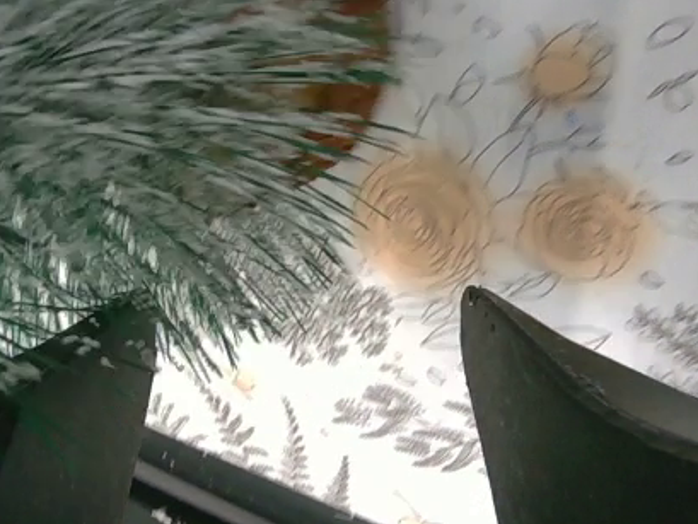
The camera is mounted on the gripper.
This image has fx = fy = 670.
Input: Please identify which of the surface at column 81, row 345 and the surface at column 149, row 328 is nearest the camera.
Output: The surface at column 81, row 345
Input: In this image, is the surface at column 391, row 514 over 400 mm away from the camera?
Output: No
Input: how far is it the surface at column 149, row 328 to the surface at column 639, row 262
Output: 115 mm
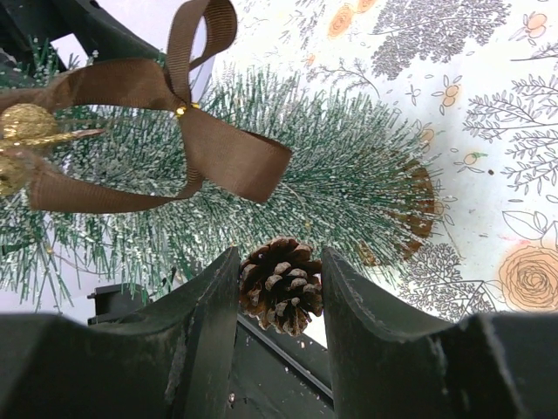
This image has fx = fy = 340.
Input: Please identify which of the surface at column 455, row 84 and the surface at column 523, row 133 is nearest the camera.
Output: The surface at column 523, row 133
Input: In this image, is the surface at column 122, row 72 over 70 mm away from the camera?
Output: Yes
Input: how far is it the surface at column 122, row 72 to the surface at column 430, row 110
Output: 230 mm
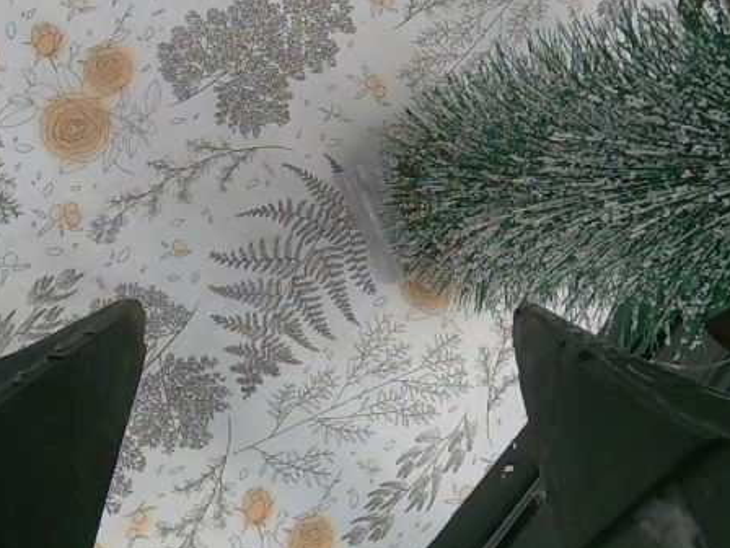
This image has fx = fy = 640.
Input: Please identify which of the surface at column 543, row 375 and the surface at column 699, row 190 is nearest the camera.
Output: The surface at column 543, row 375
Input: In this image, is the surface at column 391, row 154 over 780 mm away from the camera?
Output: No
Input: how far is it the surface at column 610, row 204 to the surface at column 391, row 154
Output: 235 mm
